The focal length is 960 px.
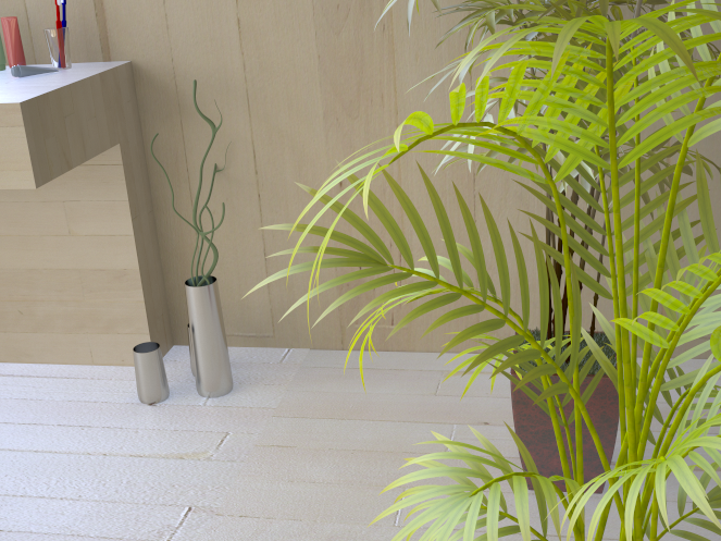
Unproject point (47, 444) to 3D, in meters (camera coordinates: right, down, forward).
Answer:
(-0.71, 0.39, 2.18)

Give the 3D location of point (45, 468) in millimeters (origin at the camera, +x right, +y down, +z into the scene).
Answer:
(-683, 429, 2086)

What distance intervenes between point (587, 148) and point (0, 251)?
1.90 meters

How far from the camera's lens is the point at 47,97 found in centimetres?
200

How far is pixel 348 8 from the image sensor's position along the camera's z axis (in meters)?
2.23

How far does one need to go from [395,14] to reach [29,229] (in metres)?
1.07

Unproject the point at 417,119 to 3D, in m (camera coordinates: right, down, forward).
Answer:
(0.05, -0.13, 0.82)

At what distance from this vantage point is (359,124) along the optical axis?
7.63ft

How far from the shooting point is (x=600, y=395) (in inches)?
68.9

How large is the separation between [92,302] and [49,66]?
0.60 meters

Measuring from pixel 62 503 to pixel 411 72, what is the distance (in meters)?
1.22

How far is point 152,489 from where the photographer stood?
198cm

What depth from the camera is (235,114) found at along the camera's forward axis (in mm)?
2379

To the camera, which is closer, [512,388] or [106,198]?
[512,388]

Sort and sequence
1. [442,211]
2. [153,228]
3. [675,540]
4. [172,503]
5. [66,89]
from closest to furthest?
[442,211] → [675,540] → [172,503] → [66,89] → [153,228]

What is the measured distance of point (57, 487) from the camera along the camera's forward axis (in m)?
2.01

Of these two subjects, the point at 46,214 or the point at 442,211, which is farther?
the point at 46,214

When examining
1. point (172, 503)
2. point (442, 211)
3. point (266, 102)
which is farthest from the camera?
point (266, 102)

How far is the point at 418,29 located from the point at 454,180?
37 centimetres

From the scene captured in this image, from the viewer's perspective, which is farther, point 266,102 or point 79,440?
point 266,102

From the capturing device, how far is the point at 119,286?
2.46 m

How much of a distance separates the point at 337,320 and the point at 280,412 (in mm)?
361

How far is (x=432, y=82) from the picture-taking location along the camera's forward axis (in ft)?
7.40
